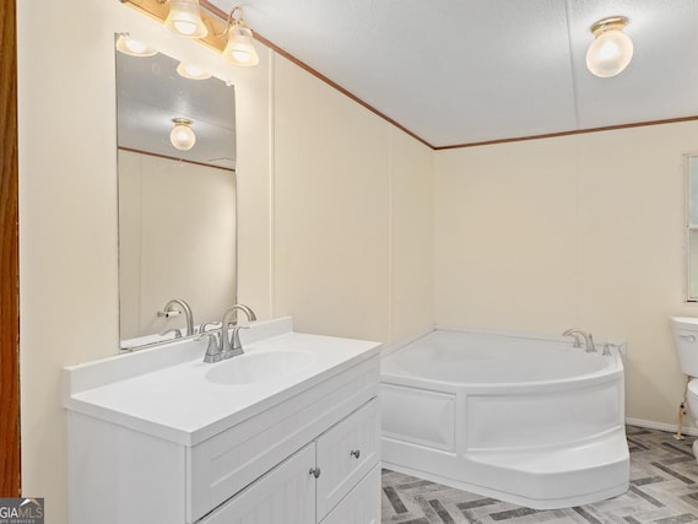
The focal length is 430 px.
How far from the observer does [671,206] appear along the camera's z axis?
3.04 meters

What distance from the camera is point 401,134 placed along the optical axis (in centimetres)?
330

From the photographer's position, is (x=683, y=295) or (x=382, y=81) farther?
(x=683, y=295)

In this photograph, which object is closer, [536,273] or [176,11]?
[176,11]

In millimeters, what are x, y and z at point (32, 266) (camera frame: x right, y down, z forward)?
(-864, 13, 1188)

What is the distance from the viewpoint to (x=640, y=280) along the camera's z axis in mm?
3144

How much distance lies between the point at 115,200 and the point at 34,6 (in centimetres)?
55

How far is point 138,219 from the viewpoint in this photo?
148 cm

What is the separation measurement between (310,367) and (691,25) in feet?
6.91

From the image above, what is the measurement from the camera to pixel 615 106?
9.13ft

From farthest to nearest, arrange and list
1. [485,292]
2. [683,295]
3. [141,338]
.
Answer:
[485,292], [683,295], [141,338]

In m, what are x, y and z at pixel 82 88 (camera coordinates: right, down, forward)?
(-0.80, -0.52, 1.30)

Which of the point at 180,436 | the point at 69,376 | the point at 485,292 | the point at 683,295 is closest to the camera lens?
the point at 180,436

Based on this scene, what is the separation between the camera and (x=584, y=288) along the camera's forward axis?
10.9ft

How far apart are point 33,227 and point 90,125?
1.16ft

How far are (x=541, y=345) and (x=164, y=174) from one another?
3.04 m

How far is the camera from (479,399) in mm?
2387

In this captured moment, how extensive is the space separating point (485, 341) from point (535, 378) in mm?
494

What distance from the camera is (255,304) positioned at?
1.95m

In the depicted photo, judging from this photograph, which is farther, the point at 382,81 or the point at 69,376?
the point at 382,81

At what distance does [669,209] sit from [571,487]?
2.12 meters

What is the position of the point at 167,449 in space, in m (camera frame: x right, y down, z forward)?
(-0.42, 0.44, 1.01)

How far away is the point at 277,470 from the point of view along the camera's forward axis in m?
1.23
